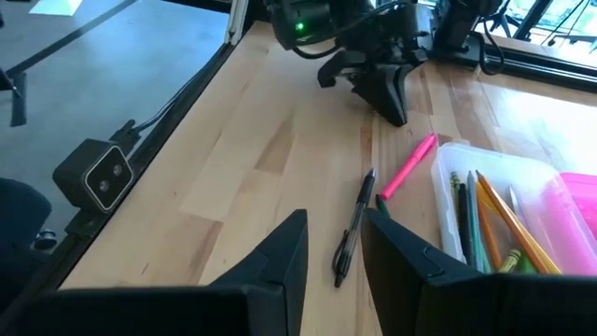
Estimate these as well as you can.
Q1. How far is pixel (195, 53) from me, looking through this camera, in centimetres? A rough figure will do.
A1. 222 cm.

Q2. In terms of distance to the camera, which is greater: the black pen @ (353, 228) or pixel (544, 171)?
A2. Pixel (544, 171).

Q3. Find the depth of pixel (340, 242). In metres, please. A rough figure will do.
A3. 0.28 m.

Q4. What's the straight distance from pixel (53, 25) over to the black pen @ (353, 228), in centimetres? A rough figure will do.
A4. 294 cm.

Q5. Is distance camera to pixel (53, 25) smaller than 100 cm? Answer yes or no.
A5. No.

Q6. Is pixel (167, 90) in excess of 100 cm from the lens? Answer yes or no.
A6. Yes.

